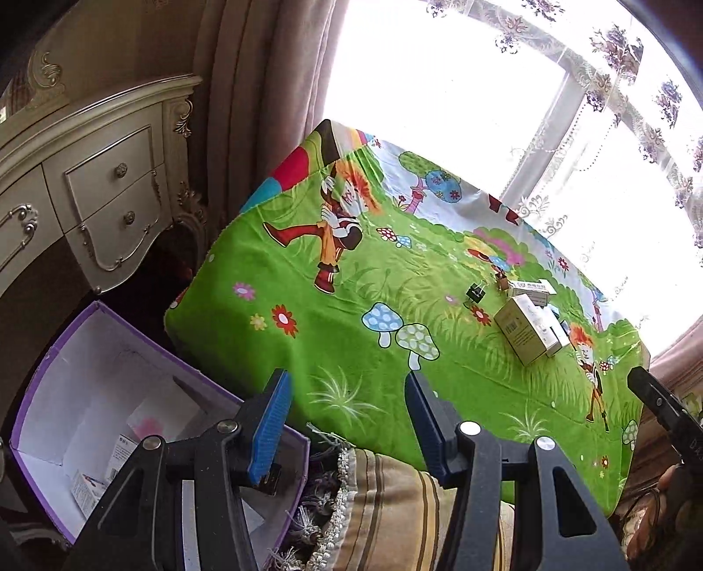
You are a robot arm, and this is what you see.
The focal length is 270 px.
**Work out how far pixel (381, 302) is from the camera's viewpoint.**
13.3 in from the camera.

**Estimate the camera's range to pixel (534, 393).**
12.2 in or so.

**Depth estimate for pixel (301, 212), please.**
Close to 13.7 in.

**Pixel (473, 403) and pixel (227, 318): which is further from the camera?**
Pixel (473, 403) is the more distant one.

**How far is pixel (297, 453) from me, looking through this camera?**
I'd say 8.5 in.

